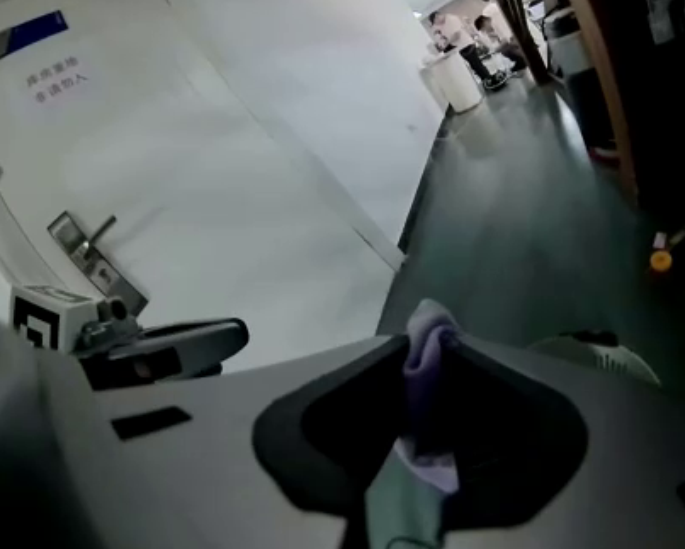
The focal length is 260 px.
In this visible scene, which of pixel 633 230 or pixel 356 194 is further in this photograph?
pixel 356 194

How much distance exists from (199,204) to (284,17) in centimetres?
131.1

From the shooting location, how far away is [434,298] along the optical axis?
1.086m

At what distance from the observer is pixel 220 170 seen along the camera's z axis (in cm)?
87.1

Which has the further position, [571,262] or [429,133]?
[429,133]

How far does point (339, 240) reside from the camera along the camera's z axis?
118.4 cm

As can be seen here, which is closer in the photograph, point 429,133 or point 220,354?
point 220,354

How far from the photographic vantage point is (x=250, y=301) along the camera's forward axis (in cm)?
89.0

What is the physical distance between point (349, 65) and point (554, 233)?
1744mm

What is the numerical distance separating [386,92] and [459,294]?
1.781m

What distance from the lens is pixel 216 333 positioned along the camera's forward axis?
200 millimetres

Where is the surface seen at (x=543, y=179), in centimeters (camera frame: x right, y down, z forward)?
(97.7, -44.4, 94.9)

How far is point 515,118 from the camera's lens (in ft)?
4.952

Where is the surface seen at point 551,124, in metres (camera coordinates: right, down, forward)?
(1.332, -0.951, 1.112)

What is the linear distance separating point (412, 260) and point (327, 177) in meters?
0.629

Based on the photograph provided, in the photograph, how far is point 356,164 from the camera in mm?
1352

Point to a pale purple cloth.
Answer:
[424,350]

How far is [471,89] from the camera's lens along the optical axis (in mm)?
2295
